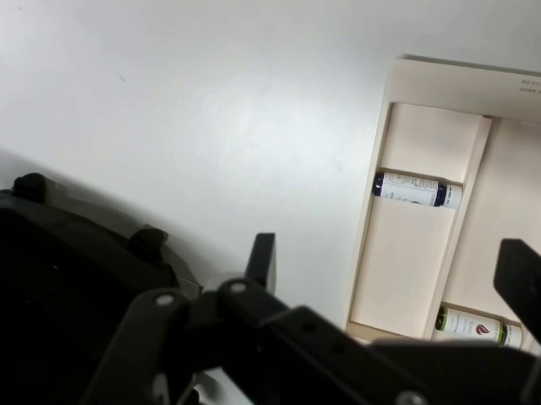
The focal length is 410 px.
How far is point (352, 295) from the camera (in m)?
0.45
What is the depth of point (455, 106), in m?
0.35
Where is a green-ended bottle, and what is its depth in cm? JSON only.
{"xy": [480, 327], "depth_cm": 40.7}
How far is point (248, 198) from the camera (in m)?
0.45
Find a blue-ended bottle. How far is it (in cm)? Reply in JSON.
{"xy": [410, 189], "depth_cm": 38.3}
